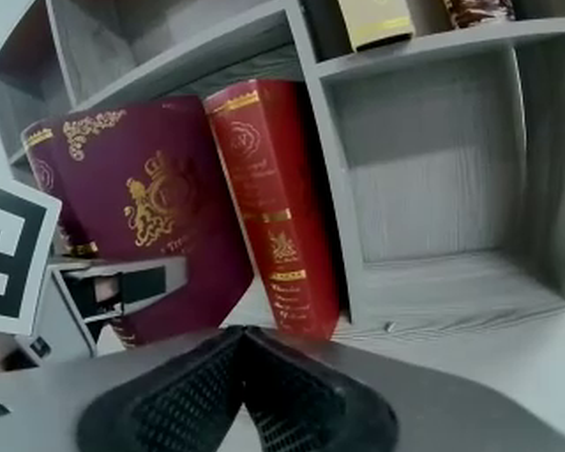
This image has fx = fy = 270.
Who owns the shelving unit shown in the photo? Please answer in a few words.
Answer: The photo cannot show this.
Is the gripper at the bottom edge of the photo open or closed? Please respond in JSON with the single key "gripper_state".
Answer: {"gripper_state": "closed"}
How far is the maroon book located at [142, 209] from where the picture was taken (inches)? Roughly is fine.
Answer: around 7 inches
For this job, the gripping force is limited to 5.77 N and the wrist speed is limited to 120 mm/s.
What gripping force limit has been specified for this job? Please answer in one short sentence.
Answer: The gripping force limit is 5.77 N.
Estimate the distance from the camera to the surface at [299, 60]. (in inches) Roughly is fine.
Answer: around 12 inches
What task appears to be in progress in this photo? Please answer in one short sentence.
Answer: Books appear to be being arranged on a shelf.
